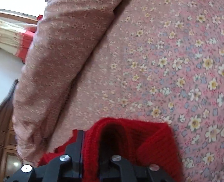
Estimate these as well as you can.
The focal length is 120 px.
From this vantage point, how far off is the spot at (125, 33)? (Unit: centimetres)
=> I'd say 19.1 cm.
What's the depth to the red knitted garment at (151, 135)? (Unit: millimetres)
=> Depth: 91 mm.
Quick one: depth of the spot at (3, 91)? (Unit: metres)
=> That's 1.371 m.
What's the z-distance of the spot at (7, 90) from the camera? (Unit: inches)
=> The spot at (7, 90) sits about 56.2 in away.
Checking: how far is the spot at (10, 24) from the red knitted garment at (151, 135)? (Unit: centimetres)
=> It comes to 267.8 cm.
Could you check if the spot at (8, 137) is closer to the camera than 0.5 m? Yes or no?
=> No.
